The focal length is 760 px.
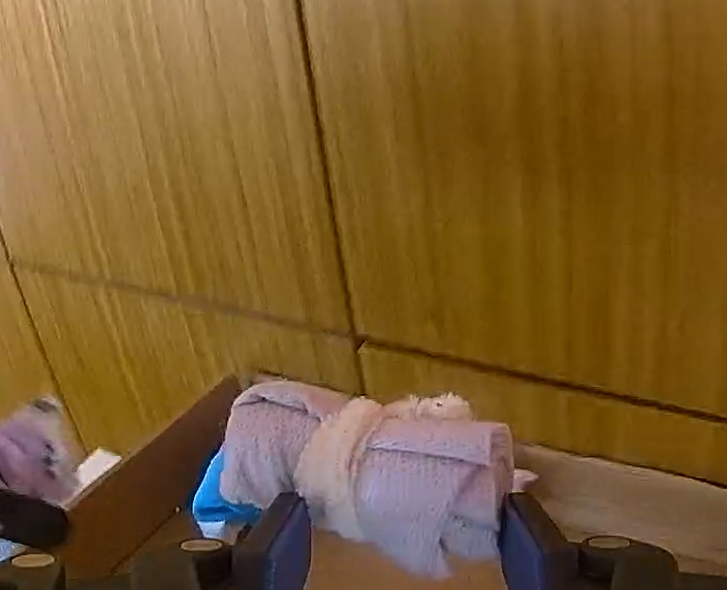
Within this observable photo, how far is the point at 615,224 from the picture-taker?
0.883 feet

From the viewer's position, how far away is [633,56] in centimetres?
23.5

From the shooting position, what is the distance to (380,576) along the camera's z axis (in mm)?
358

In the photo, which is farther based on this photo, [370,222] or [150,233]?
[150,233]

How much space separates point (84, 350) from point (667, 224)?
432mm

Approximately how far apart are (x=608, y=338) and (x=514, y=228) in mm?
58

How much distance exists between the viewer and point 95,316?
509mm

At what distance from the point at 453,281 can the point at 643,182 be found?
0.097 metres

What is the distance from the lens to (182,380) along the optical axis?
483 millimetres

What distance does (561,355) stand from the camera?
31.0 cm

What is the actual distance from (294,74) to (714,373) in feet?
0.692

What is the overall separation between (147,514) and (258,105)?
222 millimetres

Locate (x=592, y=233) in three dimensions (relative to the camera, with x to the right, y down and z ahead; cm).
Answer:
(8.5, -2.3, 27.7)

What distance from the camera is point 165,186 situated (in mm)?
397

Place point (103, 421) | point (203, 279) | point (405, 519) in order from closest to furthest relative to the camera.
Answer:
point (405, 519) → point (203, 279) → point (103, 421)

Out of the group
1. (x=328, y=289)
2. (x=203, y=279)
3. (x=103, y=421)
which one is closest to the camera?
(x=328, y=289)

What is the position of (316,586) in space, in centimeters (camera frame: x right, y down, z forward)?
(-2.4, 14.3, 35.7)

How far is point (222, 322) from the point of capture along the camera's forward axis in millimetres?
426

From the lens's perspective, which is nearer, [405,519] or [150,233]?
[405,519]

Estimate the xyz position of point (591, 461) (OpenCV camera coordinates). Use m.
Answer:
(0.102, 0.075, 0.327)

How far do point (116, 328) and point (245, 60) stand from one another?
245 millimetres

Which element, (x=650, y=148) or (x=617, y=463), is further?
(x=617, y=463)

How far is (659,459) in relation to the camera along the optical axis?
1.005ft
